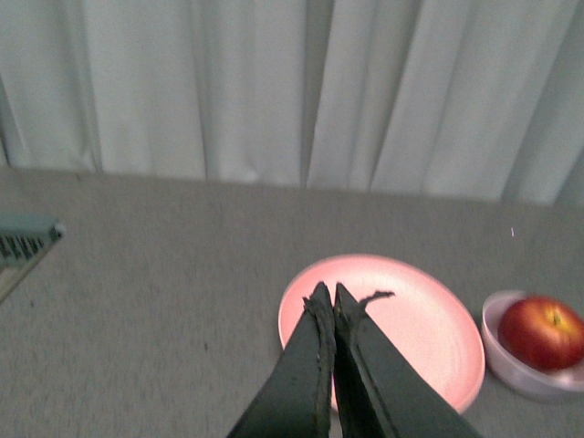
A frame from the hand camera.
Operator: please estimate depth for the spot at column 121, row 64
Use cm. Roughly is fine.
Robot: ~60 cm
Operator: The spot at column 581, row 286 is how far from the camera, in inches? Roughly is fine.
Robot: ~21 in
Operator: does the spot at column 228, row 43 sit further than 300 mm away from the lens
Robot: Yes
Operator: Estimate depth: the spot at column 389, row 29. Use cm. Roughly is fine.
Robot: ~57 cm
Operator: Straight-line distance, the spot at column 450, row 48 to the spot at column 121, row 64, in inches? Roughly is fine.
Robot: ~21 in
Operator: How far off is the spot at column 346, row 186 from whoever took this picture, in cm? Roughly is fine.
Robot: ~72 cm
